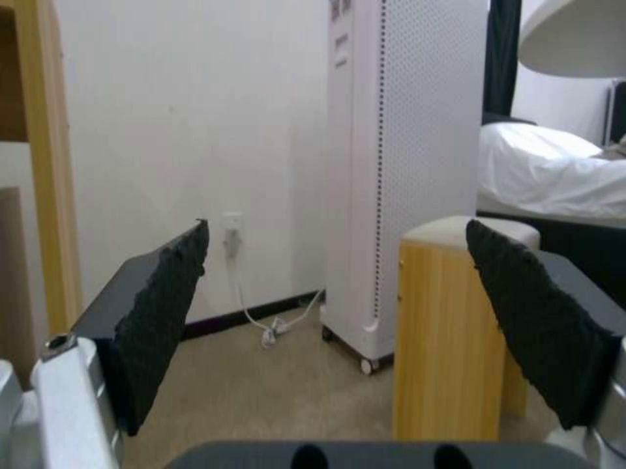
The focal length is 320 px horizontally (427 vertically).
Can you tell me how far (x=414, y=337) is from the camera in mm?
756

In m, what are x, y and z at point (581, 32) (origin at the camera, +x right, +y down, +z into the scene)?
(0.489, -0.275, 0.581)

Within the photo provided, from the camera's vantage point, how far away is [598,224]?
59.59 inches

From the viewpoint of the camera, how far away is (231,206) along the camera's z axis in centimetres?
134.4

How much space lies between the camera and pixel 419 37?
1.012 meters

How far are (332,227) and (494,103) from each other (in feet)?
6.643

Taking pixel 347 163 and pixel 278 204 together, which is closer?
pixel 347 163

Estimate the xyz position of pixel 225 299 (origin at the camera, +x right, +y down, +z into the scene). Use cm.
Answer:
(-38.7, 22.0, 136.0)

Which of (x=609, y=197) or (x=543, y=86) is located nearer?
(x=609, y=197)

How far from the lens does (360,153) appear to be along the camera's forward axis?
1043 mm

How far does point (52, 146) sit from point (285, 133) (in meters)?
1.054

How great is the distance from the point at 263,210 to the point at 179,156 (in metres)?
0.388

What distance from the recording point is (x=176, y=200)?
4.008ft

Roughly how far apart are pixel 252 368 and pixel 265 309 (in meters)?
0.379

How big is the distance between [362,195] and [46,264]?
81.2 cm

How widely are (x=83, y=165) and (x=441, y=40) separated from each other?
124.5 cm

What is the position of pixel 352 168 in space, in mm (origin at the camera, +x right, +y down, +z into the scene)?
(125, -162, 1080)

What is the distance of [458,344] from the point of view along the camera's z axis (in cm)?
68.4

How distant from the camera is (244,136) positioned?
1349mm

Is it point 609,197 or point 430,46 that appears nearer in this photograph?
point 430,46

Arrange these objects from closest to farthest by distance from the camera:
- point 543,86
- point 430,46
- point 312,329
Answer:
1. point 430,46
2. point 312,329
3. point 543,86

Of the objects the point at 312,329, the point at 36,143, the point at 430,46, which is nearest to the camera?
the point at 36,143

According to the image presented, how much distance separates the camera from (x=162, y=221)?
1.200 m
